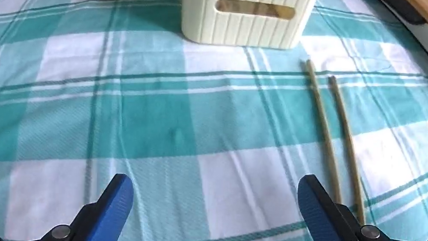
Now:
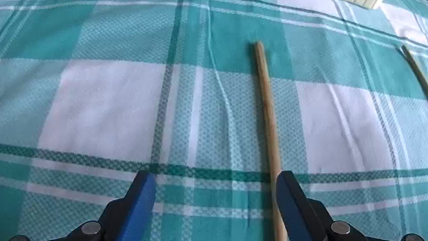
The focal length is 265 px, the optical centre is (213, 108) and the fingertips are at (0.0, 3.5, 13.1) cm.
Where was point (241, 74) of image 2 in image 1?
[148, 158]
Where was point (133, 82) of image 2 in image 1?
[63, 179]
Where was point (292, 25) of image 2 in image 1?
[199, 93]
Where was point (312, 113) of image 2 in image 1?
[214, 184]
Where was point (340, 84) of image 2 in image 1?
[243, 148]
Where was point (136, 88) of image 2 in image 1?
[65, 184]
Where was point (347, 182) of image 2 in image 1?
out of view
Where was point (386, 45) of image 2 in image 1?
[301, 87]
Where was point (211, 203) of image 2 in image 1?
out of view
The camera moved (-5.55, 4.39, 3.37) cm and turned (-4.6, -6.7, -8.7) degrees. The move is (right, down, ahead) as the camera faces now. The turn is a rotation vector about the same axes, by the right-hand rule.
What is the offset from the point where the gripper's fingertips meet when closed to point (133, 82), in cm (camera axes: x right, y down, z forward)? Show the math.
Match in image 1: (63, 179)
Lens distortion: too large to triangulate
Estimated depth ≈ 17.8 cm
Right of the camera ≈ -5.6 cm
Down from the camera ≈ -1.8 cm
From the fingertips = (right, down, depth) − fingertips = (-5.6, -1.8, 17.8) − (0.0, 3.5, 13.1) = (-5.6, -5.3, 4.7) cm
Is that point where the fingertips would close? no
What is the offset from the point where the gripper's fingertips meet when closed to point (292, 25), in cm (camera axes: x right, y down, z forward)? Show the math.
Match in image 1: (199, 93)
Lens distortion: too large to triangulate
Estimated depth ≈ 23.7 cm
Right of the camera ≈ 7.6 cm
Down from the camera ≈ -8.0 cm
From the fingertips = (right, down, depth) − fingertips = (7.6, -8.0, 23.7) − (0.0, 3.5, 13.1) = (7.6, -11.5, 10.6) cm
Is that point where the fingertips would close? no
